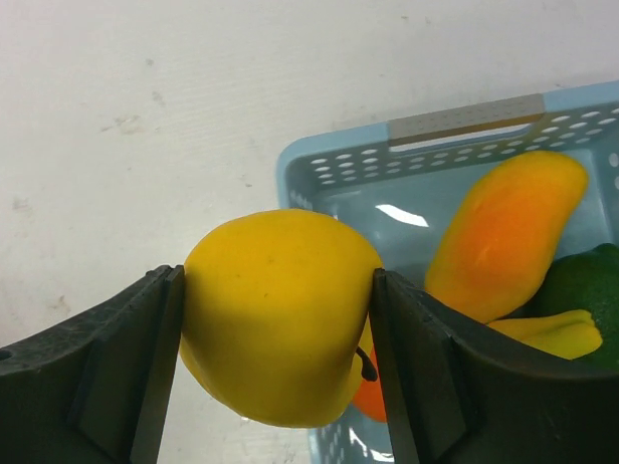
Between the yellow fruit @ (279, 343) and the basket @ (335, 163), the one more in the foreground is the yellow fruit.
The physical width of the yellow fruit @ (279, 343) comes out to 5.6 cm.
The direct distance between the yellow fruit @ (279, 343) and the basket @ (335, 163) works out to 16.1 cm.
